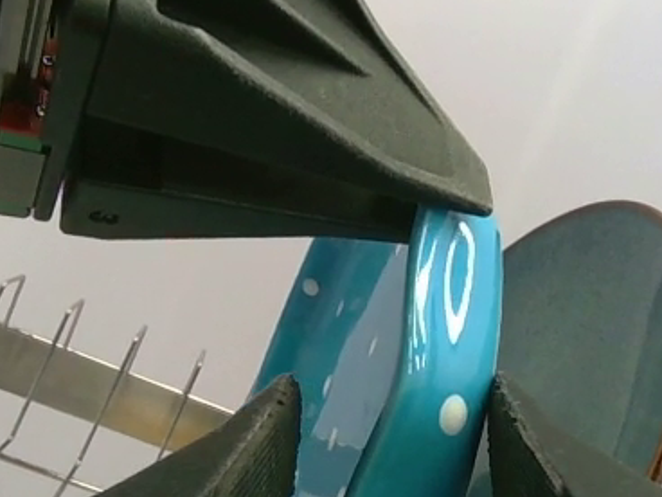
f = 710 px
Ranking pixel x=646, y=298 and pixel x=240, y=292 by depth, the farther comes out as pixel x=240, y=292.
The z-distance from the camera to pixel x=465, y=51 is 46.6 cm.
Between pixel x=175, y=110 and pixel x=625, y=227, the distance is 16.3 cm.
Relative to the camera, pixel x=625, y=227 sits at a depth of 21.9 cm.
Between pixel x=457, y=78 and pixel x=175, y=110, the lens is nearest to pixel x=175, y=110.
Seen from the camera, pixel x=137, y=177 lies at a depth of 12.6 cm.
